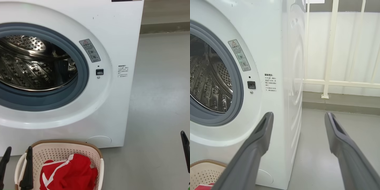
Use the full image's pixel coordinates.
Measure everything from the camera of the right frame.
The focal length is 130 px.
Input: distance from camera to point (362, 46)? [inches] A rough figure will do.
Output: About 40 inches from the camera.
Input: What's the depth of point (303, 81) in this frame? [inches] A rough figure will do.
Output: 46 inches from the camera.
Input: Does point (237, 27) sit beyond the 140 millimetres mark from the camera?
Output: Yes
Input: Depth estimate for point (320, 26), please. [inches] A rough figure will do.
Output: Looks like 40 inches.
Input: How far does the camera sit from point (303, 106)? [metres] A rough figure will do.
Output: Roughly 1.14 metres.
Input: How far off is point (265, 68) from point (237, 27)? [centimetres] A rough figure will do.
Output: My estimate is 11 centimetres.
